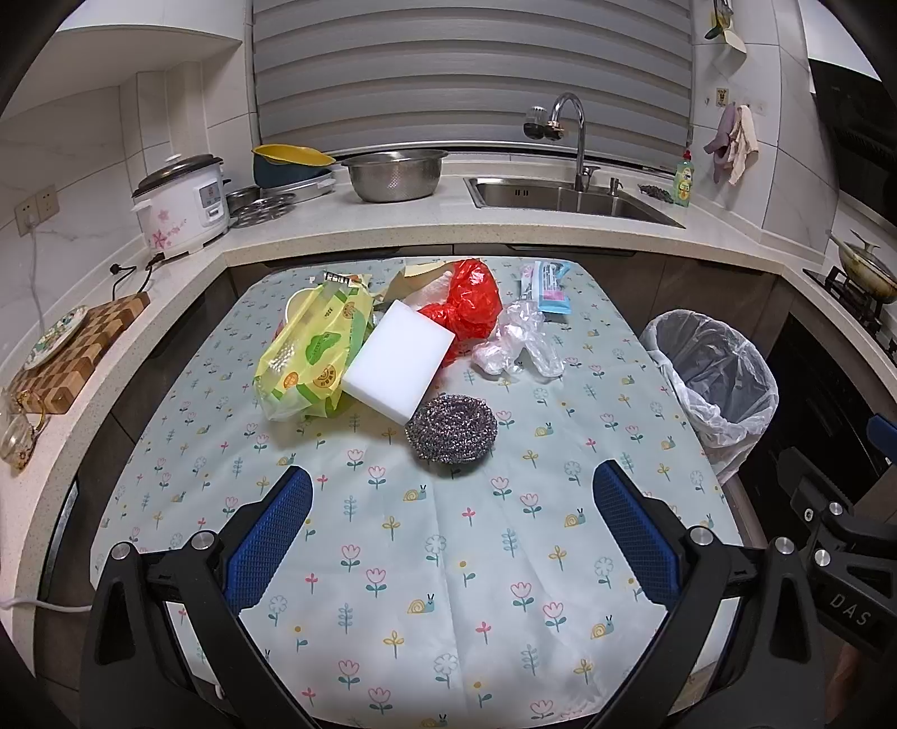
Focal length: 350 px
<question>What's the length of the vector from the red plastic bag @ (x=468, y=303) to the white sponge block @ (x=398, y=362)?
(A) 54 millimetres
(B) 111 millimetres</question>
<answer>(B) 111 millimetres</answer>
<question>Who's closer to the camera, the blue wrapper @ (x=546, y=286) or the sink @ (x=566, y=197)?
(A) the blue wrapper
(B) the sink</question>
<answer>(A) the blue wrapper</answer>
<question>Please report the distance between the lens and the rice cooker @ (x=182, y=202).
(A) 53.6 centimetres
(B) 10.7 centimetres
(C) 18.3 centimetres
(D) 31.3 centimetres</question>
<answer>(A) 53.6 centimetres</answer>
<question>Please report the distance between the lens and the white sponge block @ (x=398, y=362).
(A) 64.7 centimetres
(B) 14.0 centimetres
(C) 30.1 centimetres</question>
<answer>(C) 30.1 centimetres</answer>
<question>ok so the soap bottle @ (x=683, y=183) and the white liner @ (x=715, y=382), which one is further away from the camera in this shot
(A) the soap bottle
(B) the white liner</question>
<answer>(A) the soap bottle</answer>
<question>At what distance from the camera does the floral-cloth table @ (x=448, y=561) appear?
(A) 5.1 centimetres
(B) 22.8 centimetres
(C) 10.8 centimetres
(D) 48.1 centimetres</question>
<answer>(B) 22.8 centimetres</answer>
